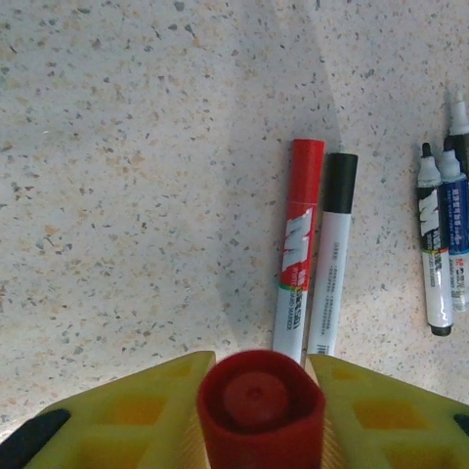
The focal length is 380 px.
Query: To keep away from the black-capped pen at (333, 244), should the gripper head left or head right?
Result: left
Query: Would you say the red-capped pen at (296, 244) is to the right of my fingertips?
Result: yep
